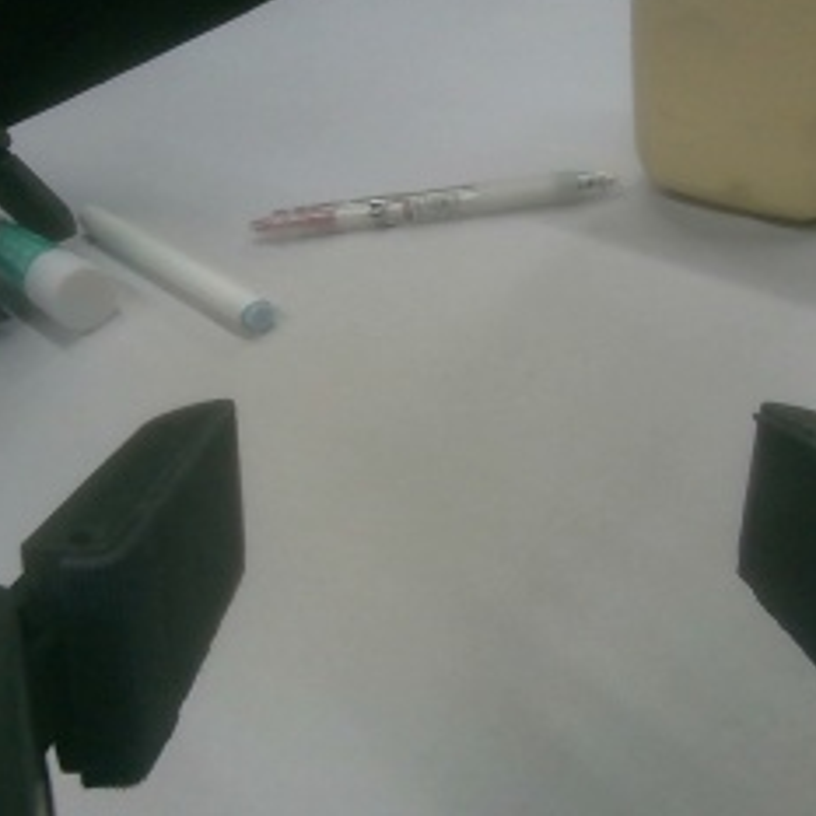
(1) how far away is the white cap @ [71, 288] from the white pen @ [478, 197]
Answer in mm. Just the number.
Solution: 159
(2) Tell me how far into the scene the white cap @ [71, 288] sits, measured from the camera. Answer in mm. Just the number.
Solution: 286
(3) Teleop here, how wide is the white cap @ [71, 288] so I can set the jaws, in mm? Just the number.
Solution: 33
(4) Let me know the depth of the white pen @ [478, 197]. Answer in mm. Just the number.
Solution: 298
